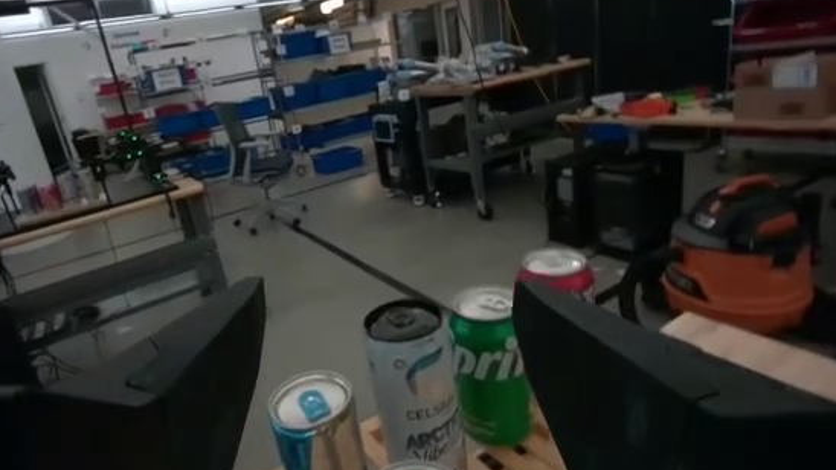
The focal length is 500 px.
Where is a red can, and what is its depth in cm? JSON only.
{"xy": [556, 266], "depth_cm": 43.6}
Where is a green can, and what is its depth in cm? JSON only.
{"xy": [491, 377], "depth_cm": 38.1}
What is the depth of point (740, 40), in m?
3.638
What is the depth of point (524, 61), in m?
4.026
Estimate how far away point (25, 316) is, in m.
2.284
